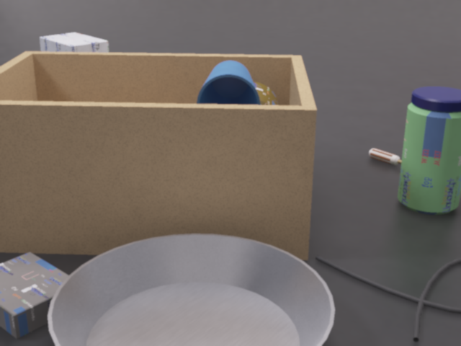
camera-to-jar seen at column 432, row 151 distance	77.5 cm.
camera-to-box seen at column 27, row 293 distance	59.3 cm.
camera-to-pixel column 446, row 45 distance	183.5 cm.
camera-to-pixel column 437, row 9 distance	253.0 cm.
